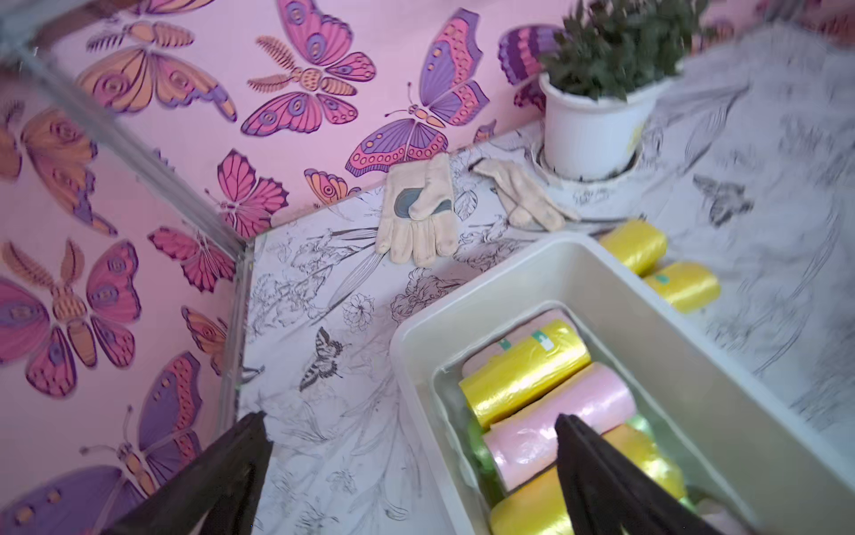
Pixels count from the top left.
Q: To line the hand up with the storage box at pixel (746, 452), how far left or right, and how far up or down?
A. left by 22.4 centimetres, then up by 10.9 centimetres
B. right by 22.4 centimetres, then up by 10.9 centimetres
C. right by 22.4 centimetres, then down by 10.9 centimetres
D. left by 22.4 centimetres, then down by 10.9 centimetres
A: C
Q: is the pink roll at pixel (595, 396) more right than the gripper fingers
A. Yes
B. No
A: A
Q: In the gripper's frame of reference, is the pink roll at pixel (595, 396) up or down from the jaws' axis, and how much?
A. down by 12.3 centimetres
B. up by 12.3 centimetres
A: A
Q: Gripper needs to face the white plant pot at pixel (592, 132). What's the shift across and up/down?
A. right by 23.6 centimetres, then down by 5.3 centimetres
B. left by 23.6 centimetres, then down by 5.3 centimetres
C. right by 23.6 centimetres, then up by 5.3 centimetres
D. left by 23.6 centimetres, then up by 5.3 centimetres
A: C
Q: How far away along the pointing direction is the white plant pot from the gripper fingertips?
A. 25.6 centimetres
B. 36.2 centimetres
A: B
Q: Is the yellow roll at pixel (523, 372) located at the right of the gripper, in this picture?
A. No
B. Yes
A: B
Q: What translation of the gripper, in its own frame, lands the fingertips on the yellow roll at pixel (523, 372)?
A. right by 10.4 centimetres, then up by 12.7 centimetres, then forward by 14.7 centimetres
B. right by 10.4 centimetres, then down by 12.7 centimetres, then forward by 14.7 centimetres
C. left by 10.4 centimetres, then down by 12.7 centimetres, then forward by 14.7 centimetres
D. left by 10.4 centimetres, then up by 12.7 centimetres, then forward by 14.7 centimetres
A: B
